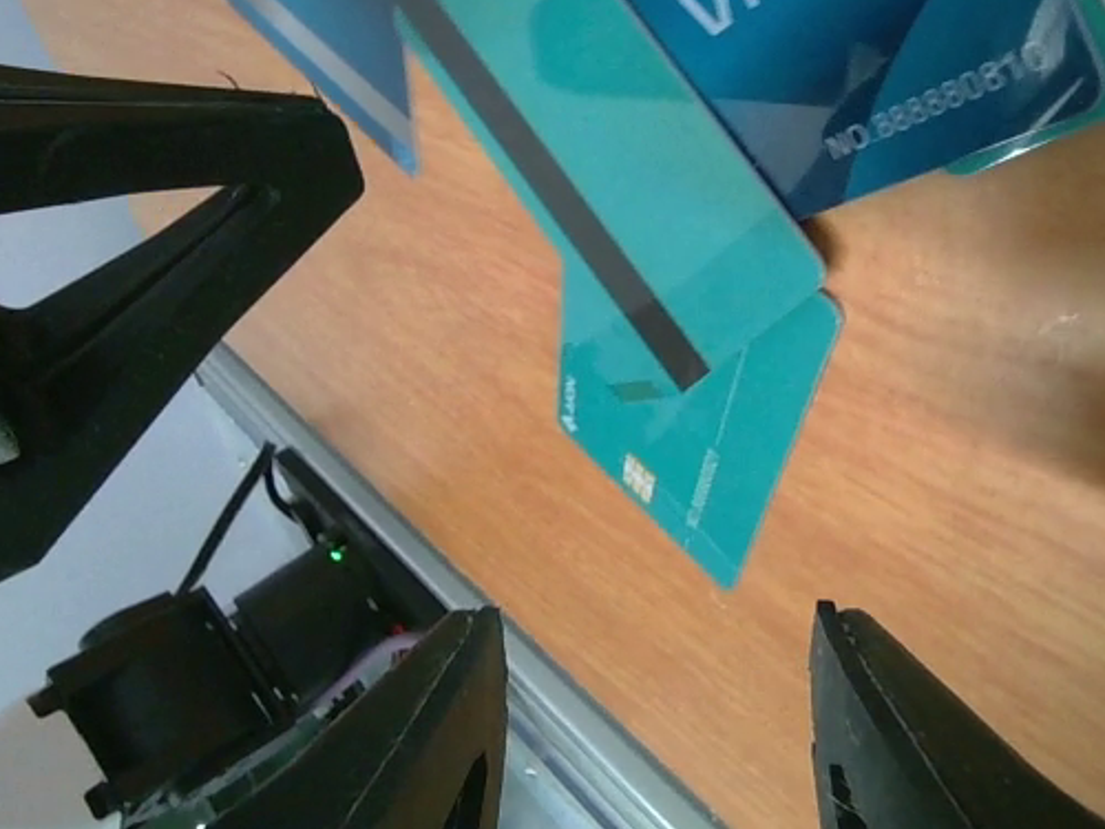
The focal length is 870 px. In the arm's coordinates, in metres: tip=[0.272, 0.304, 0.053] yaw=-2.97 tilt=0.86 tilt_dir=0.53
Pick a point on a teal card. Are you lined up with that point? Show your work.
Teal card: pixel (695, 456)
Going straight down, the gripper lands at: (894, 453)
Error right in the picture ≈ -0.036 m
Error up in the picture ≈ -0.031 m
Picture right, in the arm's axes = (cos(yaw), sin(yaw)) = (cos(-2.97), sin(-2.97)) = (-0.985, -0.171)
Picture up, in the arm's axes = (-sin(yaw), cos(yaw)) = (0.171, -0.985)
Move = error right × picture right + error up × picture up = -0.036 × (-0.985, -0.171) + (-0.031) × (0.171, -0.985) = (0.030, 0.037) m
Target = tip + move = (0.272, 0.304) + (0.030, 0.037) = (0.302, 0.341) m
Distance to move = √(0.030² + 0.037²) = 0.048 m
Lined up (within 0.02 m)? 0.048 ≥ 0.02, so no
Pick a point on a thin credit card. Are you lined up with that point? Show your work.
Thin credit card: pixel (876, 25)
Going straight down, the gripper lands at: (894, 453)
Error right in the picture ≈ -0.011 m
Error up in the picture ≈ 0.056 m
Picture right, in the arm's axes = (cos(yaw), sin(yaw)) = (cos(-2.97), sin(-2.97)) = (-0.985, -0.171)
Picture up, in the arm's axes = (-sin(yaw), cos(yaw)) = (0.171, -0.985)
Move = error right × picture right + error up × picture up = -0.011 × (-0.985, -0.171) + 0.056 × (0.171, -0.985) = (0.020, -0.053) m
Target = tip + move = (0.272, 0.304) + (0.020, -0.053) = (0.292, 0.251) m
Distance to move = √(0.020² + (-0.053)²) = 0.057 m
Lined up (within 0.02 m)? 0.057 ≥ 0.02, so no
